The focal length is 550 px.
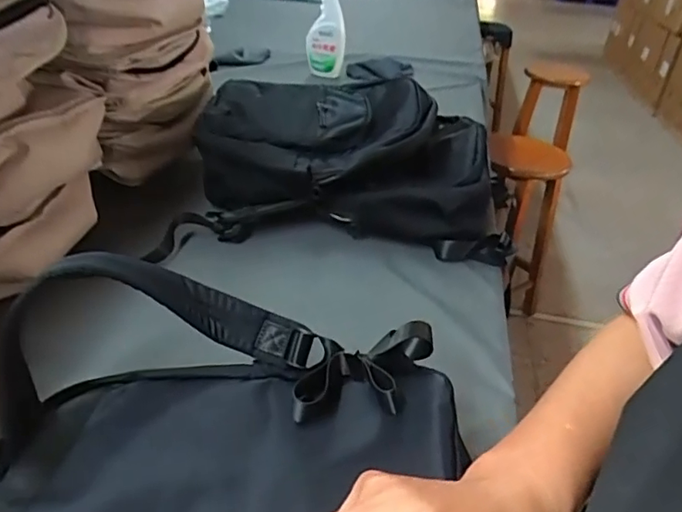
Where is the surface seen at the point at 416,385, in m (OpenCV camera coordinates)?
(0.061, 0.105, 0.448)

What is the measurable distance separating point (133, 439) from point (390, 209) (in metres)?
0.45

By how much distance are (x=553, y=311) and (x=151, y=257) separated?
1.70 meters

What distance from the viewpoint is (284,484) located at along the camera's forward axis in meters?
0.40

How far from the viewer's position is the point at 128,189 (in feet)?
3.14

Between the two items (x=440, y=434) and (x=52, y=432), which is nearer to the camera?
(x=440, y=434)

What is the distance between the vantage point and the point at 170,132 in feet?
2.96

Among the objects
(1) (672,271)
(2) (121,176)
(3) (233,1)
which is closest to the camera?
(1) (672,271)

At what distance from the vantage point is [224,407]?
46.5cm

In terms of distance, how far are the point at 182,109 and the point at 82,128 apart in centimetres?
19.0

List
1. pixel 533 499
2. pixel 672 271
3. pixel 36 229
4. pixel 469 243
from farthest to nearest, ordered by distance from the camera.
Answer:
1. pixel 469 243
2. pixel 36 229
3. pixel 672 271
4. pixel 533 499

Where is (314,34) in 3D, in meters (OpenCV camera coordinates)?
(-0.061, -0.512, 1.278)

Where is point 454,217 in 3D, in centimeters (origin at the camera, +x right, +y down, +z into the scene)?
(15.2, -5.1, 74.3)

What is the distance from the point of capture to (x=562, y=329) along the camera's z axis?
1960 mm

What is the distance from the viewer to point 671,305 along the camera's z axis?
0.28m

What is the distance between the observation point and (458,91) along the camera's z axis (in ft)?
4.54

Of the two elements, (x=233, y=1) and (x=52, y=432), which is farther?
(x=233, y=1)

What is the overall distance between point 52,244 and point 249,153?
281 mm

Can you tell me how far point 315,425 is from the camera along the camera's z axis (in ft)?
1.45

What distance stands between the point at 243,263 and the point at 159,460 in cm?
36.9

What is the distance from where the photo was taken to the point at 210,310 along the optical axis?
1.604ft

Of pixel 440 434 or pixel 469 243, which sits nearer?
pixel 440 434

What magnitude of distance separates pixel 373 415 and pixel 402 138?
449 millimetres
